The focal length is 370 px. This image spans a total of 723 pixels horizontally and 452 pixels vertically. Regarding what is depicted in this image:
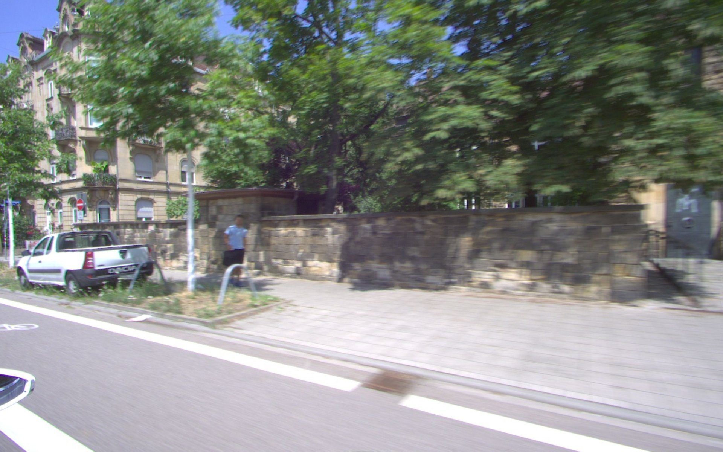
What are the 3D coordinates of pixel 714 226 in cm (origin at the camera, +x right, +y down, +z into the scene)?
(1050, -19, 1100)

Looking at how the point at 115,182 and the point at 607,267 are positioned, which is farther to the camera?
the point at 115,182

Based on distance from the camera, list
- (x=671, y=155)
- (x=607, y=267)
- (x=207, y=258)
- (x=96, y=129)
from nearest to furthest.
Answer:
(x=671, y=155) < (x=607, y=267) < (x=96, y=129) < (x=207, y=258)

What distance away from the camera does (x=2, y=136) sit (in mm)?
12931

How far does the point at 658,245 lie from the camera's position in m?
11.5

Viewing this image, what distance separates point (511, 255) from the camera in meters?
7.51

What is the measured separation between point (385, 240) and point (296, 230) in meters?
2.84

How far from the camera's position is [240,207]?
11681mm

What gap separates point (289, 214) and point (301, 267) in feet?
7.93

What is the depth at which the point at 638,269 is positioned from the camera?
6.38m

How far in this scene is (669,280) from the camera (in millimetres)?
8821

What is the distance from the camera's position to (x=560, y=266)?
705cm

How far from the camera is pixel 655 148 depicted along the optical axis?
19.5 ft

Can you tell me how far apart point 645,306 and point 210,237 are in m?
11.8

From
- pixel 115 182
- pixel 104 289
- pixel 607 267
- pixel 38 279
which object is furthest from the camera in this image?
pixel 115 182

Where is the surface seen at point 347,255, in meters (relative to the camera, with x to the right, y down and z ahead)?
(-0.39, 0.57, 9.61)

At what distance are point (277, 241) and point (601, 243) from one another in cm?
799

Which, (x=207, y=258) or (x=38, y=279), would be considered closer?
(x=38, y=279)

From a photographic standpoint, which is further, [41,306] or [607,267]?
[41,306]

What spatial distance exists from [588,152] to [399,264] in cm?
437

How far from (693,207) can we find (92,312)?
16087mm

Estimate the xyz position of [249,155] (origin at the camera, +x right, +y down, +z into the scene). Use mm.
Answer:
(-2231, -1478, 7316)

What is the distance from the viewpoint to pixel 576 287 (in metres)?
6.92
